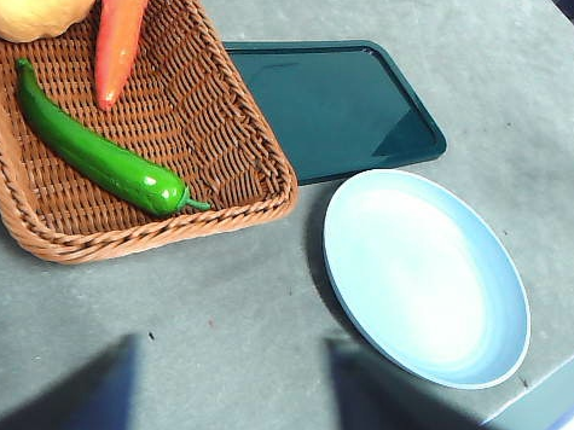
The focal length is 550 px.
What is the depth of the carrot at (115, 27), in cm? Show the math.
Physical span ≈ 3.1 cm
Endpoints: (99, 26), (140, 30)
Apparent span = √((140 - 99)² + (30 - 26)²) = 41 px
Depth = focal length · physical span / apparent span = 550 · 3.1 / 41 = 41.6 cm
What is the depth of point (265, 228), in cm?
43.2
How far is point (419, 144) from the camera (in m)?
0.56
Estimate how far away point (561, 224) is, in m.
0.60
